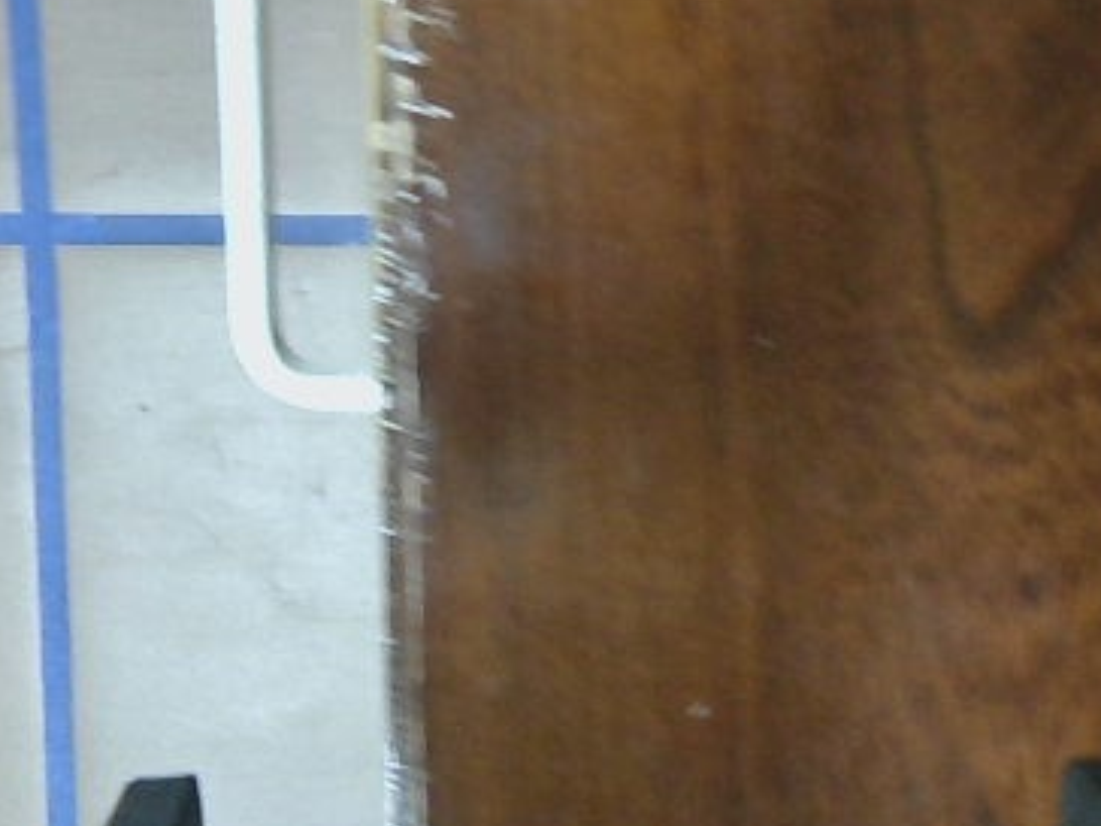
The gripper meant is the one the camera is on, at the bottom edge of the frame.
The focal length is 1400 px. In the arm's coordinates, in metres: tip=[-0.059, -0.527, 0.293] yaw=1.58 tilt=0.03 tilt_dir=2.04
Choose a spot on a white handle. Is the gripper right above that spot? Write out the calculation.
White handle: pixel (246, 252)
Where the gripper would land: (574, 568)
Error right in the picture ≈ -0.093 m
Error up in the picture ≈ 0.044 m
Picture right, in the arm's axes = (cos(yaw), sin(yaw)) = (cos(1.58), sin(1.58)) = (-0.009, 1.000)
Picture up, in the arm's axes = (-sin(yaw), cos(yaw)) = (-1.000, -0.009)
Move = error right · picture right + error up · picture up = -0.093 · (-0.009, 1.000) + 0.044 · (-1.000, -0.009) = (-0.043, -0.093) m
Target = tip + move = (-0.059, -0.527) + (-0.043, -0.093) = (-0.102, -0.620) m
Length of the move = √((-0.043)² + (-0.093)²) = 0.102 m
Lined up (within 0.02 m)? 0.102 ≥ 0.02, so no
